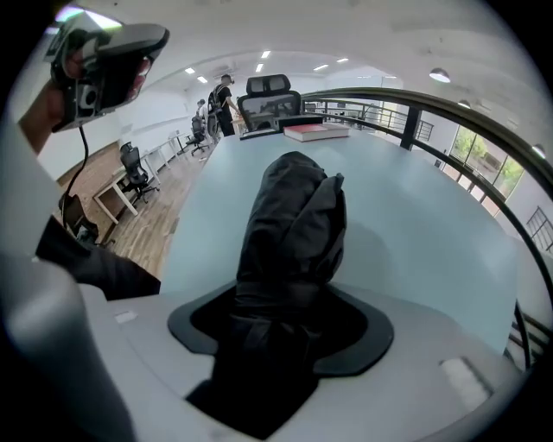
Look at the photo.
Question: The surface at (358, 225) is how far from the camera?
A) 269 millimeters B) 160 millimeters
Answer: B

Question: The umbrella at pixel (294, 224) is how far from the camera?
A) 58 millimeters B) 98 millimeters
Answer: B

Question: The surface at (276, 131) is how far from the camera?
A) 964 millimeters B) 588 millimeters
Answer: B

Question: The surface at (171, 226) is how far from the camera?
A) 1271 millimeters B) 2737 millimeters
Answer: A

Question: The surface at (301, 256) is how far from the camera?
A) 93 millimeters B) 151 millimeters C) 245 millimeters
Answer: A

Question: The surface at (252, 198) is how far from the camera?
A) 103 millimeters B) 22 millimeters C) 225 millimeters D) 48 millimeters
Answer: C

